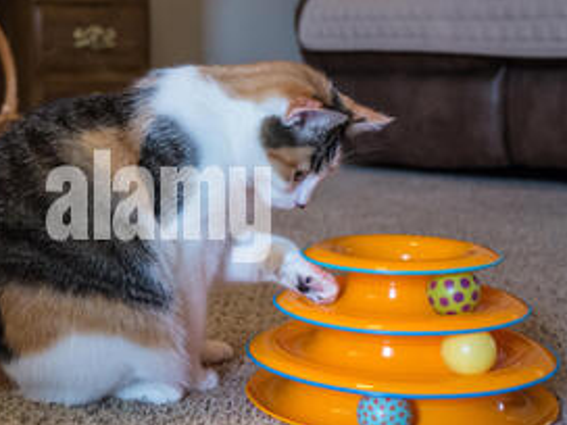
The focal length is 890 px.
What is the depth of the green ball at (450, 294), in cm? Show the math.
Endpoints: (426, 292), (481, 292)
Actual span ≈ 5.8 cm
Apparent span = 481 - 426 = 55 px
Distance = focal length · actual span / apparent span = 890 · 5.8 / 55 = 93.9 cm
